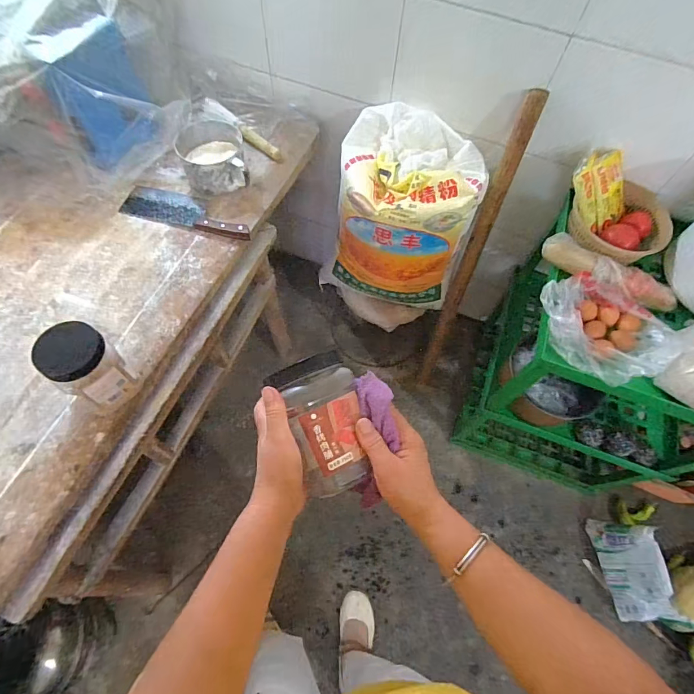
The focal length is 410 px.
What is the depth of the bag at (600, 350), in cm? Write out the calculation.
Opposite edges: (543, 286), (660, 373)
True size ≈ 28.0 cm
Size in pixels = √((660 - 543)² + (373 - 286)²) = 146 px
Depth = focal length × true size / size in pixels = 410 × 28.0 / 146 = 78.6 cm
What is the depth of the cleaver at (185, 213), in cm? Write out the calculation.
Opposite edges: (122, 204), (250, 230)
True size ≈ 29.0 cm
Size in pixels = √((250 - 122)² + (230 - 204)²) = 131 px
Depth = focal length × true size / size in pixels = 410 × 29.0 / 131 = 90.8 cm
